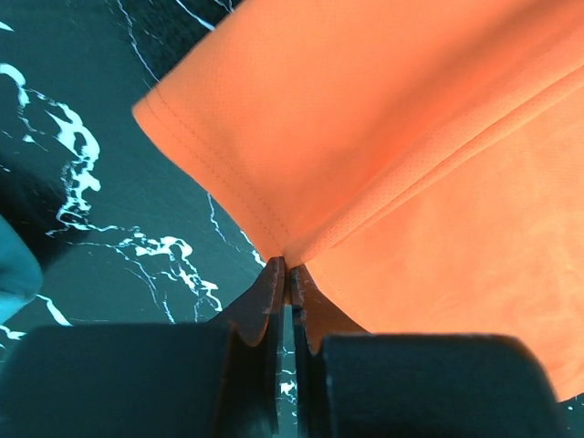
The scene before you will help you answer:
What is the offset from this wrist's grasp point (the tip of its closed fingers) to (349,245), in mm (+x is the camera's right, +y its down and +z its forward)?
(32, -7, 42)

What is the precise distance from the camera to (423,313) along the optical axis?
0.212 meters

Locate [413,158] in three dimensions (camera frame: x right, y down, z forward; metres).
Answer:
(0.046, -0.025, 0.137)

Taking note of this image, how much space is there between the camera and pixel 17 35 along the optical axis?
144 mm

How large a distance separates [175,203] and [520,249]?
188 mm

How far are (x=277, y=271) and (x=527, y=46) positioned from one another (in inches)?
5.05

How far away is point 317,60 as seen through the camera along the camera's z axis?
0.141m

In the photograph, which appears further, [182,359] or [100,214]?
[100,214]

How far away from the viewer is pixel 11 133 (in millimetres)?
164

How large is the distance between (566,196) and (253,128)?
0.531 feet

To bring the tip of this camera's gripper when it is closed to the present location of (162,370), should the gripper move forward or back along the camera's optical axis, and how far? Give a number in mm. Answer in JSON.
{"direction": "back", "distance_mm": 116}

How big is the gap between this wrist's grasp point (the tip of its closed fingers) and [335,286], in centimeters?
6.3

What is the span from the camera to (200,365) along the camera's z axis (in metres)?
0.040

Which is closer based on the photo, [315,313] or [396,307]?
[315,313]

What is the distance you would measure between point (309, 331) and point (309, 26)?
11.6cm

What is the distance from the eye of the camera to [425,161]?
0.447ft

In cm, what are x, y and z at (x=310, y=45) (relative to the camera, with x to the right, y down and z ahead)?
(0.7, -6.9, 13.9)

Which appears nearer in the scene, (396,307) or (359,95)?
(359,95)

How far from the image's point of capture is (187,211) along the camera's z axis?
186mm

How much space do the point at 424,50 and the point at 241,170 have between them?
0.090m

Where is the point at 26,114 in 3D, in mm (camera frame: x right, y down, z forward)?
(-121, -49, 159)

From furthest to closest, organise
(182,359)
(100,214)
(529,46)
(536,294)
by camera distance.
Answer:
(536,294) > (100,214) > (529,46) > (182,359)

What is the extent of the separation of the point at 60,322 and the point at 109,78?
0.161m

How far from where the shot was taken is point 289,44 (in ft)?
0.452

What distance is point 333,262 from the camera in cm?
19.6

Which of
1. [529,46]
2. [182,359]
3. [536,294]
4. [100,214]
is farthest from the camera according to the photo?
[536,294]

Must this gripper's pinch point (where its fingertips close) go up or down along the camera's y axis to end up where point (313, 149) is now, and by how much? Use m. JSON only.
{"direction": "up", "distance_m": 0.051}
